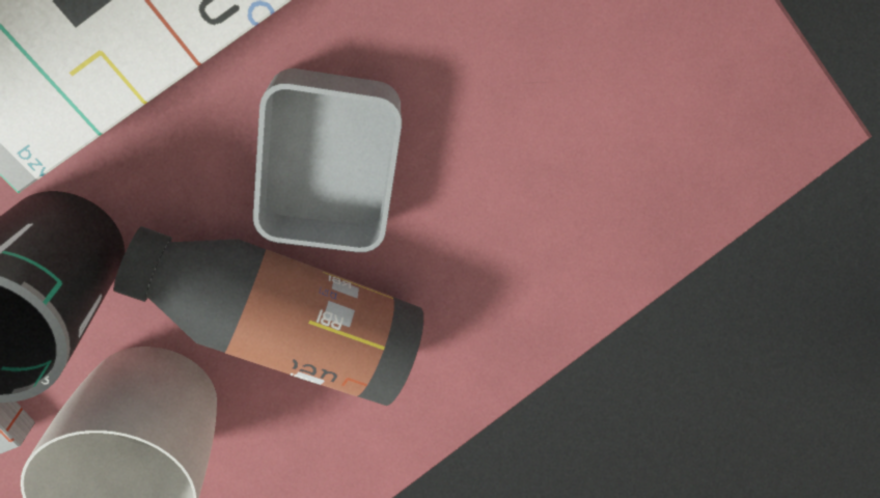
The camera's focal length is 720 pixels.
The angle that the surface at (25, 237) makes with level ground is 88 deg.
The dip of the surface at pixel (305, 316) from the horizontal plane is 38 deg.
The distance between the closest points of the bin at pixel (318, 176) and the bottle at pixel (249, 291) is 0.008 meters.
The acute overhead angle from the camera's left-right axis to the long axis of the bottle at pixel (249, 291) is 26 deg.
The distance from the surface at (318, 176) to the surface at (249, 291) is 0.059 meters.
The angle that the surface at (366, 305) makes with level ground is 73 deg.
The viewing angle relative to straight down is 28 deg.
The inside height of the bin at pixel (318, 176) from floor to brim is 0.022 meters.
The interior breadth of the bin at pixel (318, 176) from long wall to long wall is 0.051 meters.
